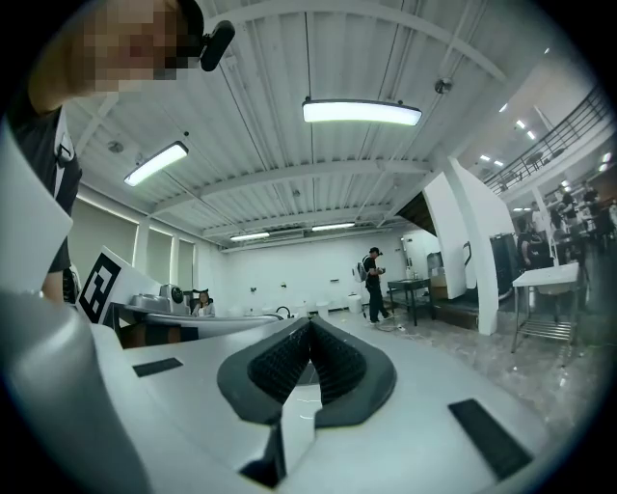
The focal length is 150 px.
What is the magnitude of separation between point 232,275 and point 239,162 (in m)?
4.12

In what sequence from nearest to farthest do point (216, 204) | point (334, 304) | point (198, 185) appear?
point (198, 185), point (216, 204), point (334, 304)

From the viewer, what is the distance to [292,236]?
4.53 m

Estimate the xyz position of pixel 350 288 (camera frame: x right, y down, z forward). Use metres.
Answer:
(1.355, 1.396, 4.631)

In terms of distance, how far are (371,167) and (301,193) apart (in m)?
1.40

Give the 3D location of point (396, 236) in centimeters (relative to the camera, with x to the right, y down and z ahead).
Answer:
(318.2, -33.0, 485.4)

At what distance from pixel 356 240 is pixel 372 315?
2655mm

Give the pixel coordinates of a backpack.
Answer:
(362,272)

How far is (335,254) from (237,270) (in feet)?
11.31

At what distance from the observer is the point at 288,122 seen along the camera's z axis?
1.31 meters

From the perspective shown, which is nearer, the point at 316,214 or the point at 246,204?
the point at 246,204

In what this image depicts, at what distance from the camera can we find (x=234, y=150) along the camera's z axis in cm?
154.8

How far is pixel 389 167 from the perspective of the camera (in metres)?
1.99

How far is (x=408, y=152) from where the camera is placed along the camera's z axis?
1.84 m

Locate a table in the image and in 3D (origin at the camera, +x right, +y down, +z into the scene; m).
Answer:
(415, 284), at (1.983, 0.719, 2.346)

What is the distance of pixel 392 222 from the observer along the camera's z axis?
455.4cm

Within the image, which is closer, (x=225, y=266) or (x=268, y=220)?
(x=268, y=220)

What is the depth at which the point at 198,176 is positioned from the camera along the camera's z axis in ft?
5.91

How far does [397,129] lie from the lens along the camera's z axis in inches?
56.53
